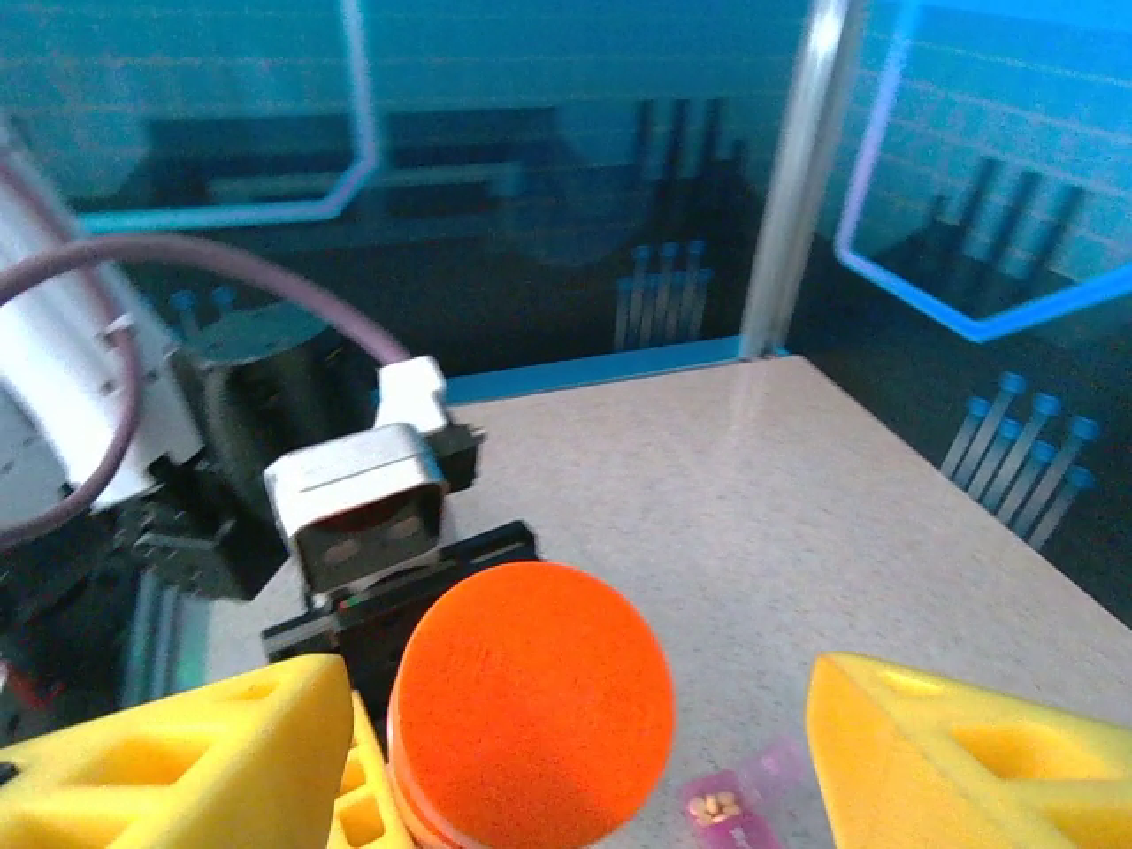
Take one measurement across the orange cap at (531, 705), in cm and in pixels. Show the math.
Real size ≈ 5.0 cm
Endpoints: (391, 705), (673, 705)
Size in the image = 673 − 391 = 282 px
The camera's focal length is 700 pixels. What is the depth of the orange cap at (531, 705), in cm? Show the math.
Depth = focal length × real size ÷ size in the image = 700 × 5.0 ÷ 282 = 12.4 cm
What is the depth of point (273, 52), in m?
0.591
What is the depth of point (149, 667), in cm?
48.6
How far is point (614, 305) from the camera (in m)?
0.866
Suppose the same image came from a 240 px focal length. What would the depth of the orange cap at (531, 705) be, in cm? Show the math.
Depth = focal length × real size ÷ size in the image = 240 × 5.0 ÷ 282 = 4.3 cm
